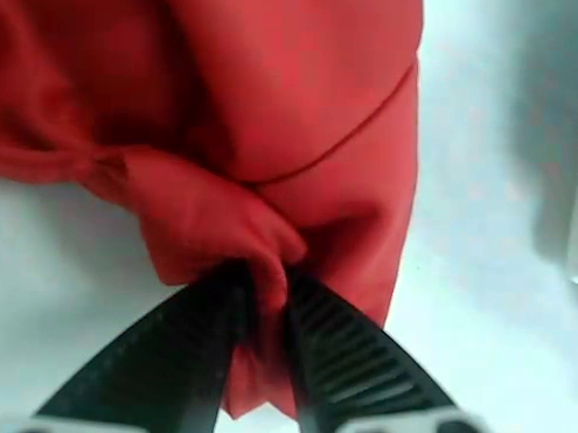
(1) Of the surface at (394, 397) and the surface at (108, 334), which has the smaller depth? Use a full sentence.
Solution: Between the surface at (394, 397) and the surface at (108, 334), the one more in the foreground is the surface at (394, 397).
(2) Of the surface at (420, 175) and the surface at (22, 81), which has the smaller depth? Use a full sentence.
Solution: Between the surface at (420, 175) and the surface at (22, 81), the one more in the foreground is the surface at (22, 81).
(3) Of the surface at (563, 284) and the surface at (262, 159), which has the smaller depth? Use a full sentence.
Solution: Between the surface at (563, 284) and the surface at (262, 159), the one more in the foreground is the surface at (262, 159).
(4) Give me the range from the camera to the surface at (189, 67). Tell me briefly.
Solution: From the lens, the surface at (189, 67) is about 11.8cm away.
